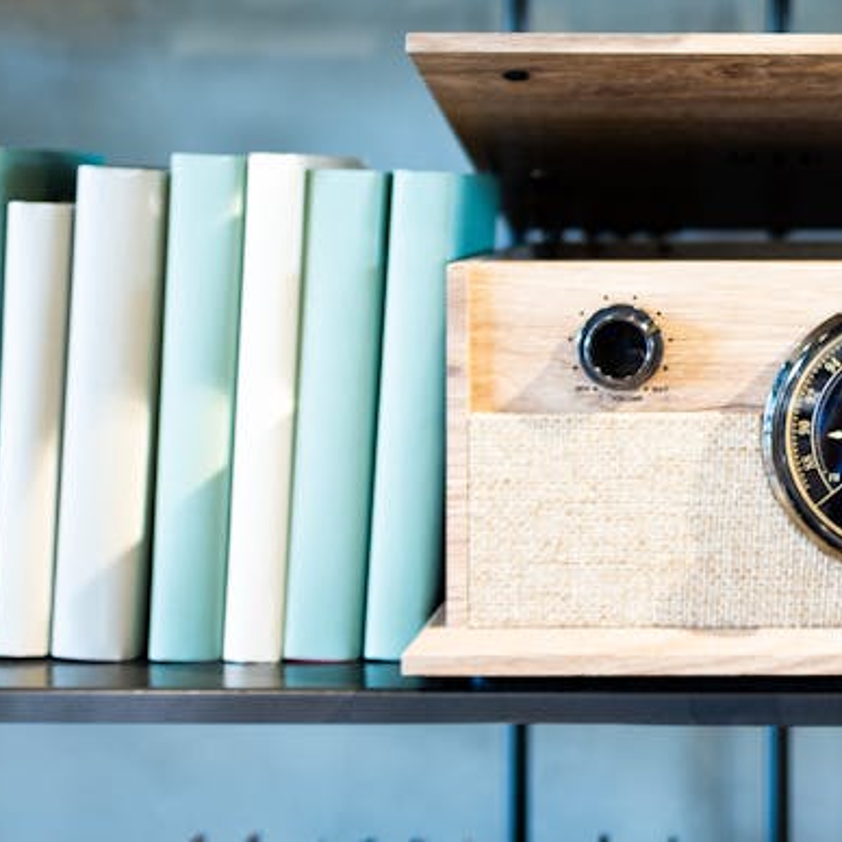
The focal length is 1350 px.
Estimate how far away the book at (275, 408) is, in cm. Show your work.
Endpoints: (304, 153), (227, 661)
Actual size ~ 28.6 cm
Size in the image = sqrt((304 - 227)**2 + (661 - 153)**2) = 514 px
Depth = focal length * actual size / size in the image = 1350 * 28.6 / 514 = 75.1 cm
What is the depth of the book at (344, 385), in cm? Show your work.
Endpoints: (350, 168), (322, 661)
Actual size ~ 27.5 cm
Size in the image = sqrt((350 - 322)**2 + (661 - 168)**2) = 494 px
Depth = focal length * actual size / size in the image = 1350 * 27.5 / 494 = 75.2 cm
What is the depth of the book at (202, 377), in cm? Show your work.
Endpoints: (208, 156), (186, 661)
Actual size ~ 28.1 cm
Size in the image = sqrt((208 - 186)**2 + (661 - 156)**2) = 505 px
Depth = focal length * actual size / size in the image = 1350 * 28.1 / 505 = 75.1 cm
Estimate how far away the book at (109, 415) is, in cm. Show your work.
Endpoints: (121, 166), (97, 661)
Actual size ~ 27.6 cm
Size in the image = sqrt((121 - 97)**2 + (661 - 166)**2) = 496 px
Depth = focal length * actual size / size in the image = 1350 * 27.6 / 496 = 75.1 cm
